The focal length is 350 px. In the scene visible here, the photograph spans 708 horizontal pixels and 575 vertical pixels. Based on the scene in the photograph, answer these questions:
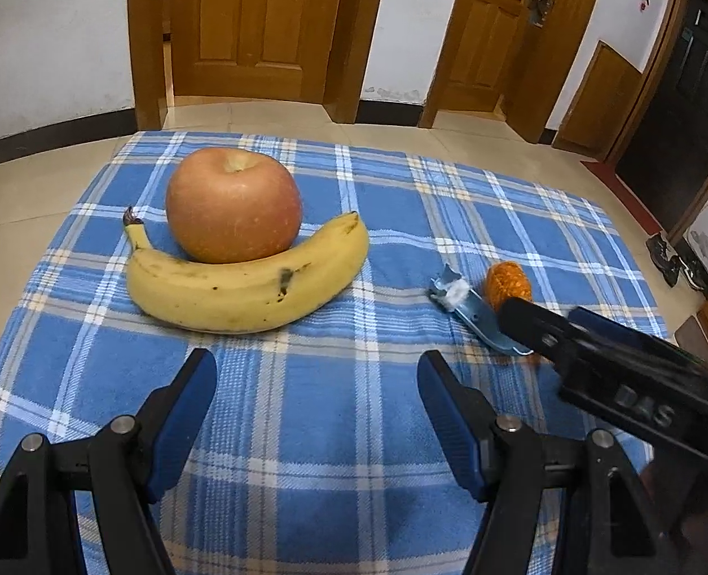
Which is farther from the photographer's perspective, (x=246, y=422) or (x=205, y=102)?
(x=205, y=102)

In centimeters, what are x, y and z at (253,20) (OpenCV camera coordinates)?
(-43.3, -121.1, 118.2)

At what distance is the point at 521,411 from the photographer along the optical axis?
6.87 inches

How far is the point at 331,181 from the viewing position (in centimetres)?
26.1

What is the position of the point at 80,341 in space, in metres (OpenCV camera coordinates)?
(-0.145, 0.032, 0.142)

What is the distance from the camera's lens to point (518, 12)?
1475 millimetres

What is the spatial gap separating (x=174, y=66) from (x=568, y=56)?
223.8 centimetres

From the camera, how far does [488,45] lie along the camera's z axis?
5.296 feet

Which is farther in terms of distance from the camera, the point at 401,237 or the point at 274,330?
the point at 401,237

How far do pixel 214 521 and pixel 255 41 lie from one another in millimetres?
1740

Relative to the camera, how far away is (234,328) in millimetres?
152

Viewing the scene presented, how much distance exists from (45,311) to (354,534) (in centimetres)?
20.5

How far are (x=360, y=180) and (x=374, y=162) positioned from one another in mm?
34

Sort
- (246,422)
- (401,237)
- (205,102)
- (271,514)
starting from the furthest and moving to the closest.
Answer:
(205,102), (401,237), (246,422), (271,514)

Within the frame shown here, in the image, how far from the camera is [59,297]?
152 mm

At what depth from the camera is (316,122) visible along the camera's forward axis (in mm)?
1443

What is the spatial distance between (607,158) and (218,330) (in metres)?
3.19

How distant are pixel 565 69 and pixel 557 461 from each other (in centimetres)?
235.3

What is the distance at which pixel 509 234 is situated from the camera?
0.27 metres

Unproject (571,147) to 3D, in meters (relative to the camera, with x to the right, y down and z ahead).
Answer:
(1.676, -1.005, 2.084)

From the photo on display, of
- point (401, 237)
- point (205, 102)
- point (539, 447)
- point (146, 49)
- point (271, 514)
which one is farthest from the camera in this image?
point (205, 102)

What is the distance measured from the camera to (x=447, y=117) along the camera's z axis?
1815mm

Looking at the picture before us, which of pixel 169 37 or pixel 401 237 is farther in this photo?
pixel 169 37
